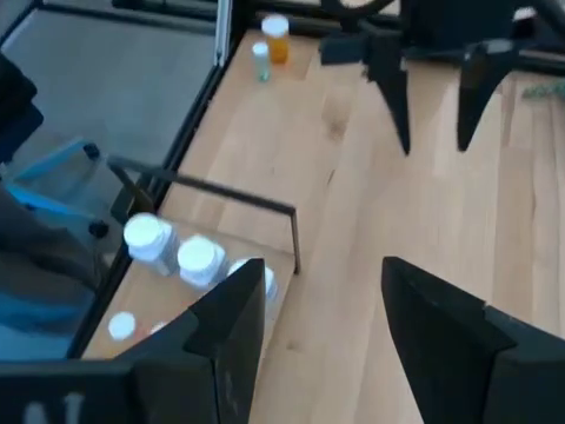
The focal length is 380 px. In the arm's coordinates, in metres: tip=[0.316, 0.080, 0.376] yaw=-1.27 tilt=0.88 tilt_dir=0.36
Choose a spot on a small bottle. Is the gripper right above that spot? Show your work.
Small bottle: at (150, 237)
Spot straight below the gripper: (322, 390)
Offset right in the picture ≈ -0.180 m
Offset up in the picture ≈ 0.139 m
Picture right, in the arm's axes = (cos(yaw), sin(yaw)) = (cos(-1.27), sin(-1.27)) = (0.296, -0.955)
Picture up, in the arm's axes = (-sin(yaw), cos(yaw)) = (0.955, 0.296)
Move = offset right × picture right + offset up × picture up = -0.180 × (0.296, -0.955) + 0.139 × (0.955, 0.296) = (0.079, 0.213) m
Goal = tip + move = (0.316, 0.080) + (0.079, 0.213) = (0.395, 0.293) m
Distance to move = √(0.079² + 0.213²) = 0.227 m
Lined up (within 0.02 m)? 0.227 ≥ 0.02, so no
